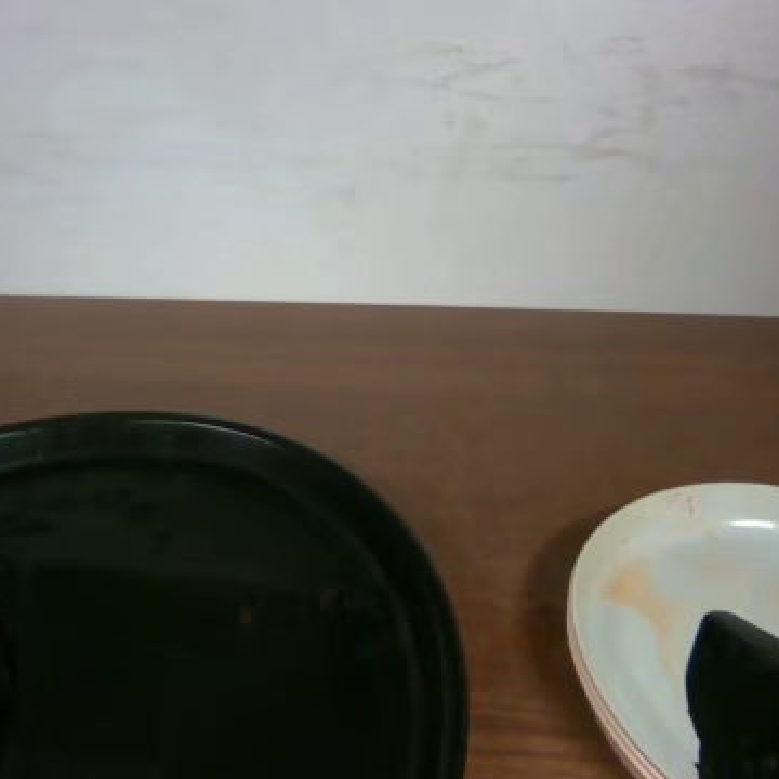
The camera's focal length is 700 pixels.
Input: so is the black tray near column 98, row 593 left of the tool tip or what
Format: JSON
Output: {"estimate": true}
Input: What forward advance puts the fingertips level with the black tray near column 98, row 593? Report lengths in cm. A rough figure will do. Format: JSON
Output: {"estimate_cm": 18}
